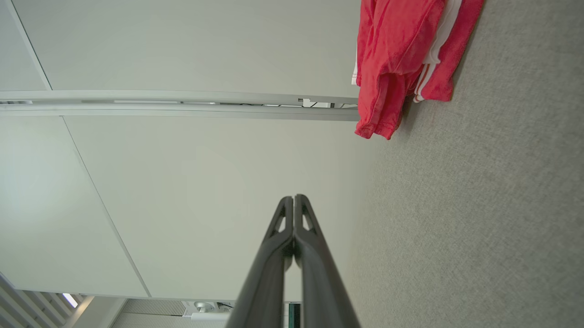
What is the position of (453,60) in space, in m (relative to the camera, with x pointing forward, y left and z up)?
(0.179, -0.133, 0.100)

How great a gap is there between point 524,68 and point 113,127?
3.022 feet

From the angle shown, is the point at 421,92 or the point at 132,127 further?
the point at 132,127

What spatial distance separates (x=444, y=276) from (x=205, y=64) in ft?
2.289

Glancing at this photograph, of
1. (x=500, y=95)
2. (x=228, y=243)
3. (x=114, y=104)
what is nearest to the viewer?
(x=500, y=95)

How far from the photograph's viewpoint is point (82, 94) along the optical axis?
65.0 cm

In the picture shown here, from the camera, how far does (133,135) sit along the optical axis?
71.9 centimetres

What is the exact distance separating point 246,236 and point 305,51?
707 mm

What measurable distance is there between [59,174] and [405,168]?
1.118 m

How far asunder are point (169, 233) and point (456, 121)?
1.027m

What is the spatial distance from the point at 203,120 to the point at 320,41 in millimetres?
409

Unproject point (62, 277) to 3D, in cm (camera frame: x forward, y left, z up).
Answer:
(110.6, 118.7, -49.3)

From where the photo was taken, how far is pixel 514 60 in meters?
0.135

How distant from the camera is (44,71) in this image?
2.030ft

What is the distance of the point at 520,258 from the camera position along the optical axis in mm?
127

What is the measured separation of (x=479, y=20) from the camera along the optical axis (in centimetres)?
16.4

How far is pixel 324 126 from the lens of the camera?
0.693 meters

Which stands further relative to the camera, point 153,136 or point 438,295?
point 153,136

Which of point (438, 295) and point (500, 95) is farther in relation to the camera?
point (438, 295)

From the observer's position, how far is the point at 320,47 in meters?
0.587

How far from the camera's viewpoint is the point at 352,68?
2.004ft

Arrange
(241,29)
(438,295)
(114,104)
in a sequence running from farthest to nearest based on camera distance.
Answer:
(114,104) > (241,29) > (438,295)

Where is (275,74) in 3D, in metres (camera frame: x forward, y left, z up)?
(0.625, 0.045, 0.304)
